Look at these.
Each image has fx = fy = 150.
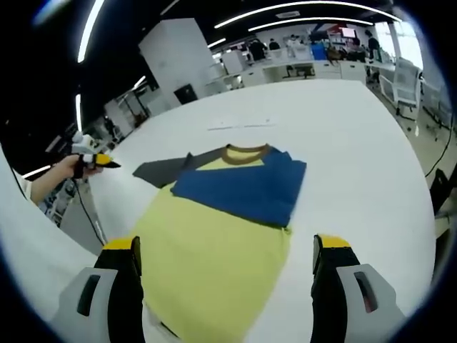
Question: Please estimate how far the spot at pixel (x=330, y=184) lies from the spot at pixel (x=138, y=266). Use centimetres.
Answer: 29.6 cm

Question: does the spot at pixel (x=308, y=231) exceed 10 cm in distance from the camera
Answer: yes

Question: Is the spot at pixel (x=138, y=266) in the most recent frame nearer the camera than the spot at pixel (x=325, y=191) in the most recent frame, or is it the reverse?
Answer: the spot at pixel (x=138, y=266) in the most recent frame

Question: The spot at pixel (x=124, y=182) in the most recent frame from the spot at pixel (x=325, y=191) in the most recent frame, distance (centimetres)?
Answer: 76.4 cm

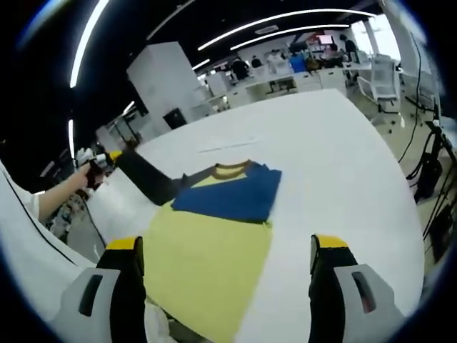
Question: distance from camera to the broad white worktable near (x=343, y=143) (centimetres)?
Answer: 33.4 cm

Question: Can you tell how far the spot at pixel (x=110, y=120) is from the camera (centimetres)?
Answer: 417.5 cm

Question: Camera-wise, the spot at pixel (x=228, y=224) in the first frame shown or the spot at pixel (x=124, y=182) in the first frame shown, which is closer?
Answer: the spot at pixel (x=228, y=224) in the first frame shown

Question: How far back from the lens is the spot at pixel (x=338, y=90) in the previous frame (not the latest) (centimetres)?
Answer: 49.4 cm

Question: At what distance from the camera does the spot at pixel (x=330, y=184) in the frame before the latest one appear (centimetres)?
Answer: 22.9 cm

